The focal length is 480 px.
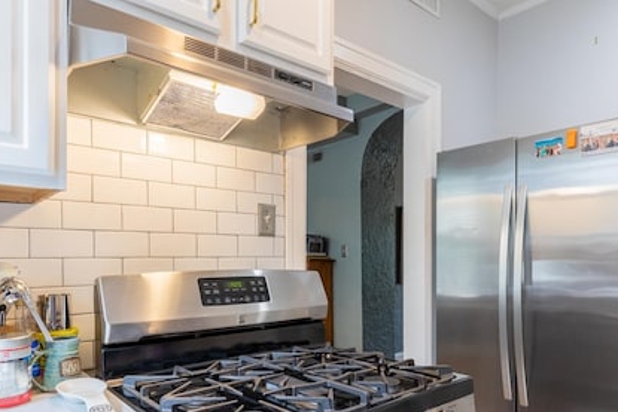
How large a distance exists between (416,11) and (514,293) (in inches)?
57.2

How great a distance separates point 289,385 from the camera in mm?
1094

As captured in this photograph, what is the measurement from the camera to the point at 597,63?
264 centimetres

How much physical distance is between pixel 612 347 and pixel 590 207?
526mm

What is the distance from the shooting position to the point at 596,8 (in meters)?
2.66

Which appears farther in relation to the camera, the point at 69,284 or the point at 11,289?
the point at 69,284

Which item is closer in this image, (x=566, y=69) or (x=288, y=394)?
(x=288, y=394)

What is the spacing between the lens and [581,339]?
5.85 feet

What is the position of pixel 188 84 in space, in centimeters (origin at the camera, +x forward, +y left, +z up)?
(128, 31, 31)

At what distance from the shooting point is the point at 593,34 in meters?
2.67

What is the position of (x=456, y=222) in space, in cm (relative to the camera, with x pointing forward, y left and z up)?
(220, -68, -8)

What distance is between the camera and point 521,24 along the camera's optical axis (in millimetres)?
2976

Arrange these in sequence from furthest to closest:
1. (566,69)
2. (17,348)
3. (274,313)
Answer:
1. (566,69)
2. (274,313)
3. (17,348)

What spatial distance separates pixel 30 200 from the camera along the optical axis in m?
1.26

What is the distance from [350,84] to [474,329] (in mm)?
1241

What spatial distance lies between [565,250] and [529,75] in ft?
4.80

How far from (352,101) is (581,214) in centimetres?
294

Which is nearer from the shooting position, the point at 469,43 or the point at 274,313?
the point at 274,313

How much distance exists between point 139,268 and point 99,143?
393 millimetres

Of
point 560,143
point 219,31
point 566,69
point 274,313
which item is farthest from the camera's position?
point 566,69

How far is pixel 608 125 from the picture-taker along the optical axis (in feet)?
5.91

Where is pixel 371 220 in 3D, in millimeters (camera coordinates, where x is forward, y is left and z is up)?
(4380, -576, -147)

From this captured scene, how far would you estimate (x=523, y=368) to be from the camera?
1907 mm
